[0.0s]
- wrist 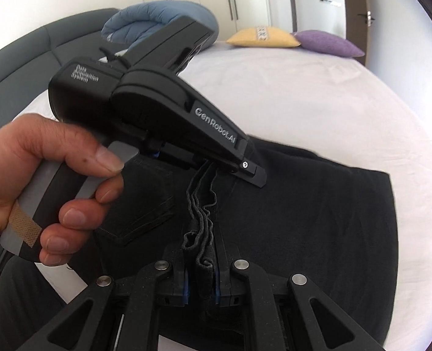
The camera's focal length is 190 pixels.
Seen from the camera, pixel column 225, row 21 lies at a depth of 194 cm.
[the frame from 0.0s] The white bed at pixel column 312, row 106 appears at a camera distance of 36 cm.
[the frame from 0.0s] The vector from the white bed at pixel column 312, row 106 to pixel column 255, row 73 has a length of 27 cm.
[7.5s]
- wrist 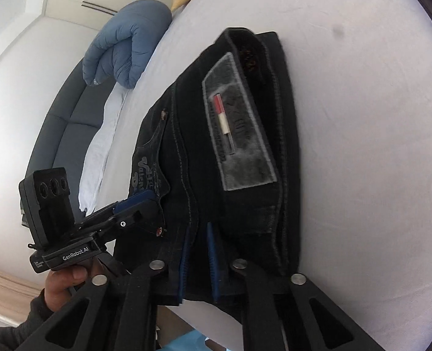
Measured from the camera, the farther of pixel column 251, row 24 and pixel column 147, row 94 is pixel column 147, row 94.
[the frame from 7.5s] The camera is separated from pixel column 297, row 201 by 10 cm.
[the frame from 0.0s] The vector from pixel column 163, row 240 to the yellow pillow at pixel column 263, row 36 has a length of 118 cm.
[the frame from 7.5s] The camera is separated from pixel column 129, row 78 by 98 cm.
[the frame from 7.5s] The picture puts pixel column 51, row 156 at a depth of 126 cm.
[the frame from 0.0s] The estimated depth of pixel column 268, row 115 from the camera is 34 cm.
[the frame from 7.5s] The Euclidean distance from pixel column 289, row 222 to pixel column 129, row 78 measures 123 cm.
